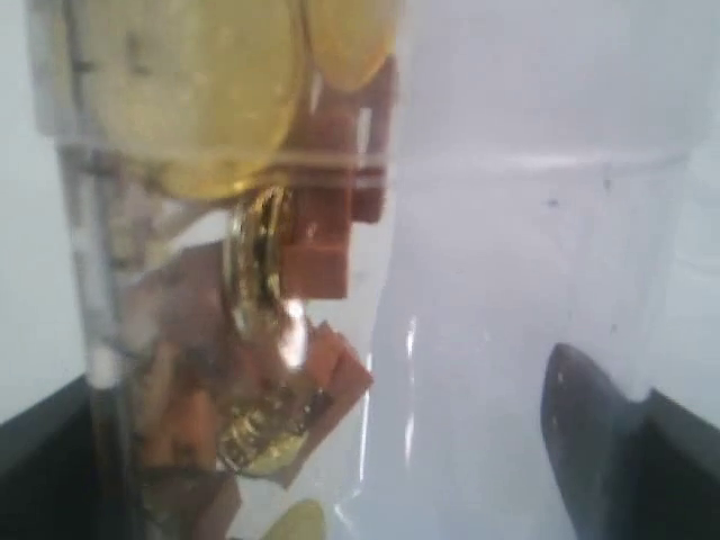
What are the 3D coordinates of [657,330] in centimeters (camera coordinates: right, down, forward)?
(22.1, 6.2, 41.3)

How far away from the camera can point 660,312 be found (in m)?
0.413

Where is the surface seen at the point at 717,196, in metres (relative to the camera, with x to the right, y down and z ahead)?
(0.258, -0.036, 0.403)

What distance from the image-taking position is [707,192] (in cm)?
40.6

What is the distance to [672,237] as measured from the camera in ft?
1.354

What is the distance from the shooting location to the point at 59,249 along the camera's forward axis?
248mm

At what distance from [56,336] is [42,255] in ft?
0.138

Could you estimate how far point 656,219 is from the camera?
1.349 feet

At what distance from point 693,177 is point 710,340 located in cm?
11.8

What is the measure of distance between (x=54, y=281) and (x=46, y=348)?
32 millimetres

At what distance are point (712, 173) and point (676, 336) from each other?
121 millimetres

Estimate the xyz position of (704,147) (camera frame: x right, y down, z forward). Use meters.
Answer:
(0.252, -0.072, 0.408)

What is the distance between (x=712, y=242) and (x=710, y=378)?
0.319ft

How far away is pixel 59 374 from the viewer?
0.267 m

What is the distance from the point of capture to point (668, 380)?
0.409m

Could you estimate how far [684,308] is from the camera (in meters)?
0.408

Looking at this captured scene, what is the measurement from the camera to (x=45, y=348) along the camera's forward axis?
10.09 inches
